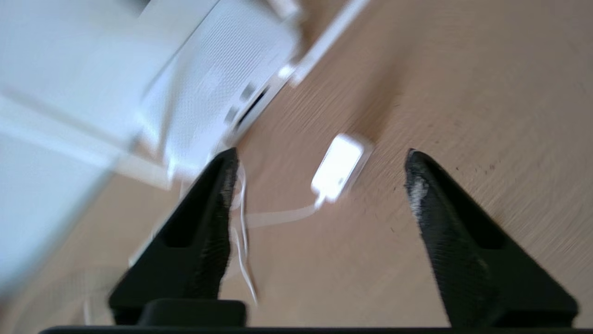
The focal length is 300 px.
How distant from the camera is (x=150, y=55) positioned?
0.34m

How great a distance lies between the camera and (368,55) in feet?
1.13

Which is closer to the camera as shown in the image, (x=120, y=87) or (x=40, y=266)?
(x=120, y=87)

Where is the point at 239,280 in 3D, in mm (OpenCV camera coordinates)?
(-65, 127, 353)

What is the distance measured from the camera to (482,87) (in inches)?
11.83

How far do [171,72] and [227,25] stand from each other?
0.09m

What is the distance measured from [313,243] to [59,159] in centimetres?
31.6

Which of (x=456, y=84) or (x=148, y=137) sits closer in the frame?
(x=456, y=84)

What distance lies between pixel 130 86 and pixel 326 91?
0.761 feet

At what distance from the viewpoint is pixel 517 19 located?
0.985 ft

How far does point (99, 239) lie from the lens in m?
0.43

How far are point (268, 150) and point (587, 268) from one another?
0.32 meters

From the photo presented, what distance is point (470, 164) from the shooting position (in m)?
0.29

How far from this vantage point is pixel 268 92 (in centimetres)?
35.5

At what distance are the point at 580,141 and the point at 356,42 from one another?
0.24 m

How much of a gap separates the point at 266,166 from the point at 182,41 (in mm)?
182

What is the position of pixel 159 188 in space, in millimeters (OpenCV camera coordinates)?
(-185, 22, 409)

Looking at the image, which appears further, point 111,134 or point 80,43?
point 111,134

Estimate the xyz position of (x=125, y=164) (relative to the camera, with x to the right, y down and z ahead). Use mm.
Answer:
(-238, -10, 420)

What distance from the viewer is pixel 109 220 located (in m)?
0.43

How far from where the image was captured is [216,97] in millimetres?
358
